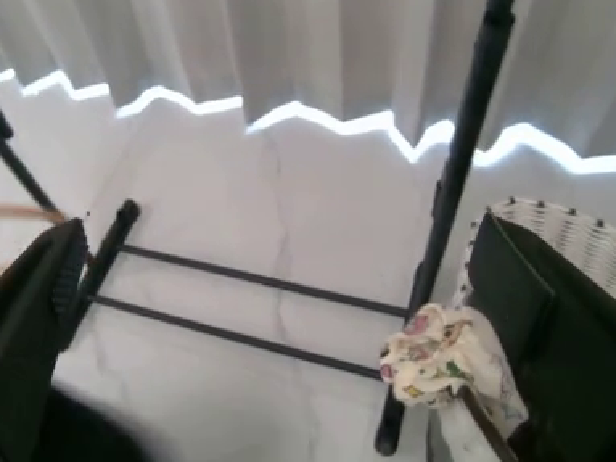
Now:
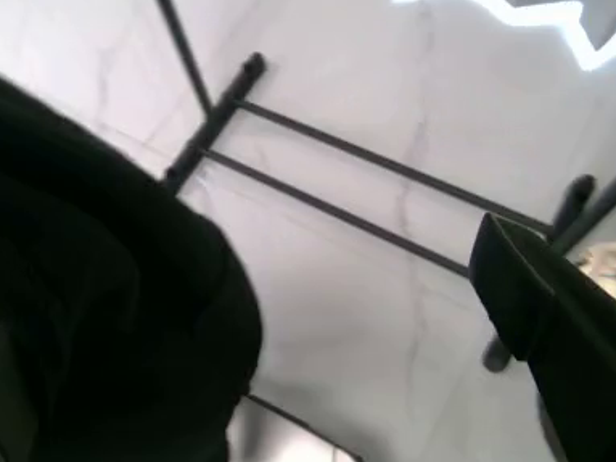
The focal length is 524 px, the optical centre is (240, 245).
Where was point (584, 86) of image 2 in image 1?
[411, 176]
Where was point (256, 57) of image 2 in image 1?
[129, 203]
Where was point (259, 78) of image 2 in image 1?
[135, 221]
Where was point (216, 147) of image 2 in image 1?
[102, 291]
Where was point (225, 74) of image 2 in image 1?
[104, 223]
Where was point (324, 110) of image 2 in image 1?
[197, 240]
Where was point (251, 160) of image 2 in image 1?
[137, 298]
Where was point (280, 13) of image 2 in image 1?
[147, 161]
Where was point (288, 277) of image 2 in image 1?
[187, 404]
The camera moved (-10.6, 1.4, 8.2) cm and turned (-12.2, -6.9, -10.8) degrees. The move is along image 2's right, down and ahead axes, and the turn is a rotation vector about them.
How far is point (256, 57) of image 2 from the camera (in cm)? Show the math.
In image 1: (129, 203)
Lens distortion: small
With the camera's turn undone = (129, 203) rotated by (12.2, 6.9, 10.8) degrees = (211, 74)
Disparity in x = 211 − 256 = -45 px
Pixels from centre = 211 − 240 = -29 px
Depth = (focal length × move right − pixels from centre × move ahead) ÷ disparity = (524 × (-10.6) − (-29) × 8.2) ÷ (-45) = (-5554.4 − (-237.8)) ÷ (-45) = -5316.6 ÷ (-45) = 118.1 cm
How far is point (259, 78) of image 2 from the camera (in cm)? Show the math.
In image 1: (135, 221)
Lens distortion: small
With the camera's turn undone = (135, 221) rotated by (12.2, 6.9, 10.8) degrees = (214, 94)
Disparity in x = 214 − 259 = -45 px
Pixels from centre = 214 − 240 = -26 px
Depth = (focal length × move right − pixels from centre × move ahead) ÷ disparity = (524 × (-10.6) − (-26) × 8.2) ÷ (-45) = (-5554.4 − (-213.2)) ÷ (-45) = -5341.2 ÷ (-45) = 118.7 cm
